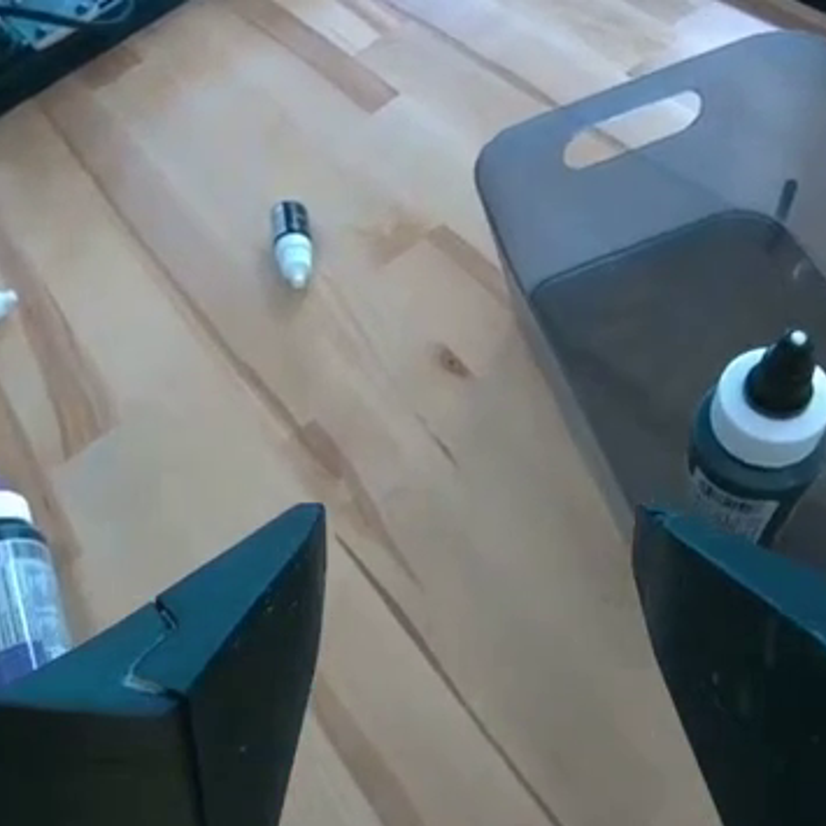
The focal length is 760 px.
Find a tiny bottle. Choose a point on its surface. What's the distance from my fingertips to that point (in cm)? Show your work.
Where the fingertips would meet: pixel (499, 544), depth ≈ 10.9 cm
Tiny bottle: pixel (757, 452), depth ≈ 18.8 cm
Forward = object depth - fingertip depth = 18.8 - 10.9 = 7.9 cm
Right of the fingertips ≈ 7.2 cm
Down from the fingertips ≈ -0.9 cm
Total distance = √(forward² + right² + down²) = √(7.9² + 7.2² + (-0.9)²) = 10.7 cm
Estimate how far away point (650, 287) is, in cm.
32.8
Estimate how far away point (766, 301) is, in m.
0.314
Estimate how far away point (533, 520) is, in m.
0.289
